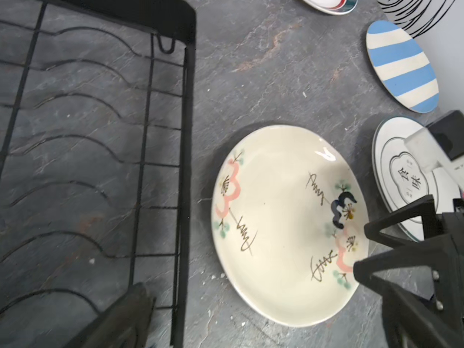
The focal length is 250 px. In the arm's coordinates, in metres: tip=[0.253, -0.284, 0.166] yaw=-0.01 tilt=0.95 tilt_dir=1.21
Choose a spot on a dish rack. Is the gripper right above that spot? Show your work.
Dish rack: pixel (56, 51)
Spot straight below the gripper: (189, 279)
Offset right in the image ≈ -0.143 m
Offset up in the image ≈ 0.183 m
Image right, in the arm's axes = (cos(yaw), sin(yaw)) = (cos(-0.01), sin(-0.01)) = (1.000, -0.010)
Image up, in the arm's axes = (-sin(yaw), cos(yaw)) = (0.010, 1.000)
Move = offset right · image right + offset up · image up = -0.143 · (1.000, -0.010) + 0.183 · (0.010, 1.000) = (-0.141, 0.184) m
Target = tip + move = (0.253, -0.284) + (-0.141, 0.184) = (0.112, -0.100) m
Length of the move = √((-0.141)² + 0.184²) = 0.232 m
Lined up (within 0.02 m)? 0.232 ≥ 0.02, so no
